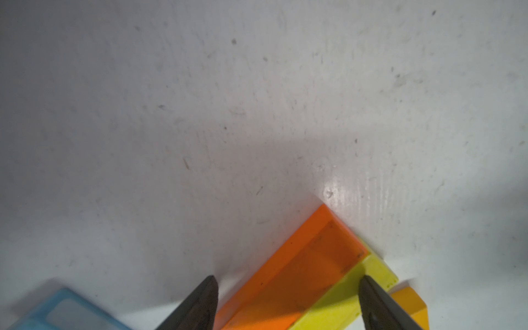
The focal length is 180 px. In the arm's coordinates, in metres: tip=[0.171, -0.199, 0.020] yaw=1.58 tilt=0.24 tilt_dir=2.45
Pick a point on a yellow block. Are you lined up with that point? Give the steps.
Yellow block: pixel (336, 310)
Where the gripper would land: (278, 279)
Gap right in the image ≈ 0.029 m
Gap up in the image ≈ -0.015 m
Image right, in the arm's axes = (cos(yaw), sin(yaw)) = (cos(1.58), sin(1.58)) = (-0.009, 1.000)
Image up, in the arm's axes = (-sin(yaw), cos(yaw)) = (-1.000, -0.009)
Move = gap right × image right + gap up × image up = 0.029 × (-0.009, 1.000) + (-0.015) × (-1.000, -0.009) = (0.015, 0.029) m
Goal = tip + move = (0.171, -0.199) + (0.015, 0.029) = (0.186, -0.170) m
Distance to move = √(0.015² + 0.029²) = 0.033 m
Lined up (within 0.02 m)? 0.033 ≥ 0.02, so no
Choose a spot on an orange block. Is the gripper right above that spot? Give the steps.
Orange block: pixel (323, 249)
Where the gripper would land: (278, 279)
Gap right in the image ≈ 0.021 m
Gap up in the image ≈ 0.019 m
Image right, in the arm's axes = (cos(yaw), sin(yaw)) = (cos(1.58), sin(1.58)) = (-0.009, 1.000)
Image up, in the arm's axes = (-sin(yaw), cos(yaw)) = (-1.000, -0.009)
Move = gap right × image right + gap up × image up = 0.021 × (-0.009, 1.000) + 0.019 × (-1.000, -0.009) = (-0.019, 0.021) m
Goal = tip + move = (0.171, -0.199) + (-0.019, 0.021) = (0.152, -0.178) m
Distance to move = √((-0.019)² + 0.021²) = 0.028 m
Lined up (within 0.02 m)? 0.028 ≥ 0.02, so no
